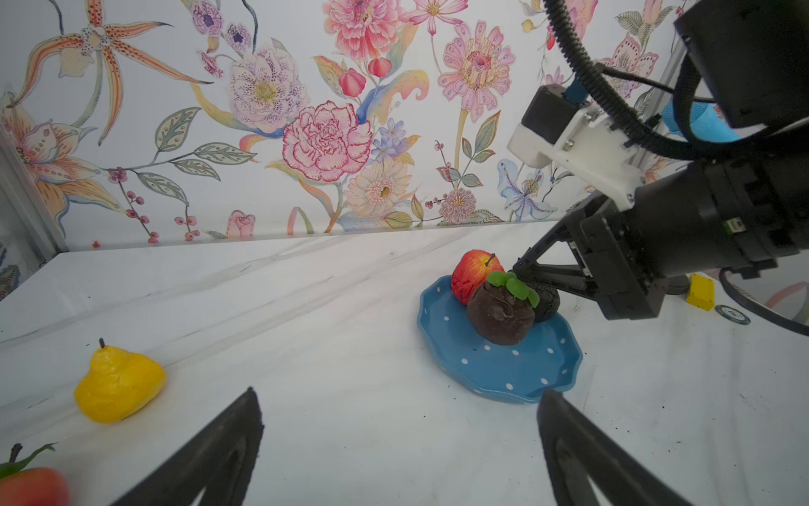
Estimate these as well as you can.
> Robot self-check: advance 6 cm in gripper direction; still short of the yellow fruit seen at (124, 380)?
Yep.
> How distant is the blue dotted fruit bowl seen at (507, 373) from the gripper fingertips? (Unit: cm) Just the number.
25.7
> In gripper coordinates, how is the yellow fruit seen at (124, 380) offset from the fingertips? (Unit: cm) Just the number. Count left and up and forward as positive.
(+22.9, -11.1, +10.0)
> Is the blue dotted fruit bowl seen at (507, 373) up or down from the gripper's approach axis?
down
